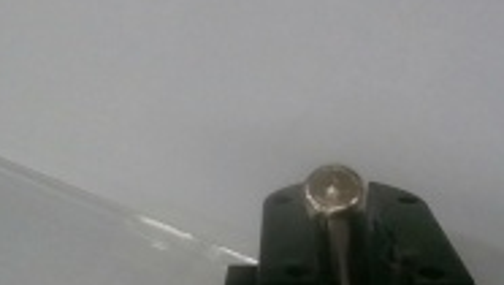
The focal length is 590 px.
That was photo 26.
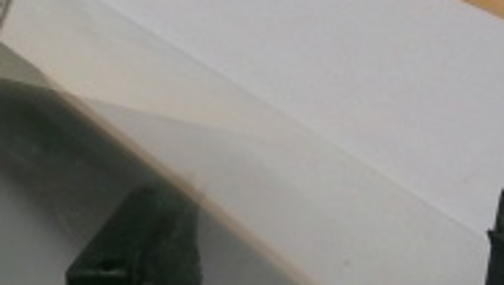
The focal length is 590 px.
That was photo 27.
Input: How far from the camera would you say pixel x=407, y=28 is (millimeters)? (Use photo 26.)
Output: 171 millimetres.
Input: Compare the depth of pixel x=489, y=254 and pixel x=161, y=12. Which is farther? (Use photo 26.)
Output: Pixel x=161, y=12.
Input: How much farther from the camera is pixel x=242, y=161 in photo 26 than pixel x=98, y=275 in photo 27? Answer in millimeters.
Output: 82 millimetres.
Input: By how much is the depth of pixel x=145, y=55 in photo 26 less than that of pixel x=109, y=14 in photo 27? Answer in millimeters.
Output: 130 millimetres.
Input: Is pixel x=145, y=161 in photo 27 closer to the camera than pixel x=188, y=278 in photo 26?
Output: No.
